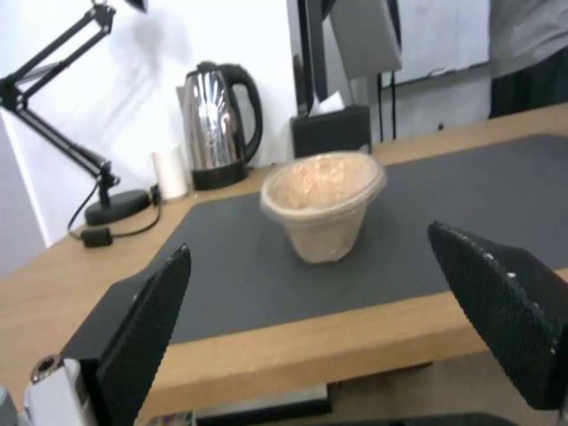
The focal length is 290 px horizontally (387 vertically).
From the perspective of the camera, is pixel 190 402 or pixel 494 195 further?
pixel 494 195

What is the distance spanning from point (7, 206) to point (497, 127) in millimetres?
1405

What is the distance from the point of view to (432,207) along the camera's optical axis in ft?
1.39

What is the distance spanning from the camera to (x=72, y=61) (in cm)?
60.7

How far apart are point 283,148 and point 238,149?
0.532ft

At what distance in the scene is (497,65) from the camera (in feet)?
4.01

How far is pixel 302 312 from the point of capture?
274 mm

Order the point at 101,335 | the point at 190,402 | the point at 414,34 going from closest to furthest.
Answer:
the point at 101,335 → the point at 190,402 → the point at 414,34

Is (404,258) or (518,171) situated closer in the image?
(404,258)

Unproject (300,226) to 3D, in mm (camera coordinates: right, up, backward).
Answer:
(15, -7, -283)

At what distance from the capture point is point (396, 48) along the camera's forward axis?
5.662ft

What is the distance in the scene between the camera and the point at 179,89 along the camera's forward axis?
0.74 m

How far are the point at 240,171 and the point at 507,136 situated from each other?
678mm

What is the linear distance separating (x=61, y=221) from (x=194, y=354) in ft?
3.13

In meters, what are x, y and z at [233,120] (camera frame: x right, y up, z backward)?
(-0.138, 0.193, -0.758)

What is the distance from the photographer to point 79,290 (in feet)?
1.31

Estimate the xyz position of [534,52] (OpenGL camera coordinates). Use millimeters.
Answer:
(955, 479, -1099)

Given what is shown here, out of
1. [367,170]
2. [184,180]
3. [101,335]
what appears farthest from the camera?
[184,180]

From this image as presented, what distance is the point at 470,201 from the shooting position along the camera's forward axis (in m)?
0.42

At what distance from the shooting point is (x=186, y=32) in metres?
0.80

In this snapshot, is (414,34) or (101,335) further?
(414,34)

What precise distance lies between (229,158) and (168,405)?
58.1cm

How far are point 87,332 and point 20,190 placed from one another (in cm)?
108.8
